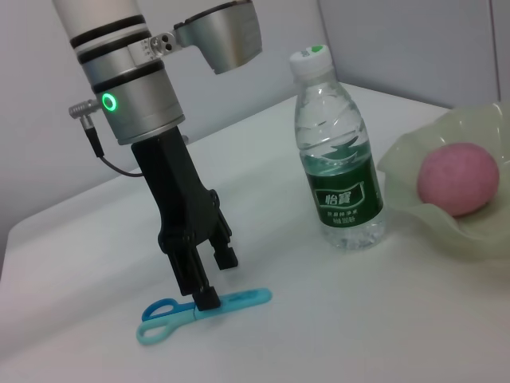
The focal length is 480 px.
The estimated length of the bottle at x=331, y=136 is 17.5cm.
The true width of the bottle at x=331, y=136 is 5.6cm.
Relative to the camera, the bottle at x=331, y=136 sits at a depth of 37.9cm.
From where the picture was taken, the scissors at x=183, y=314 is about 42.8cm away.
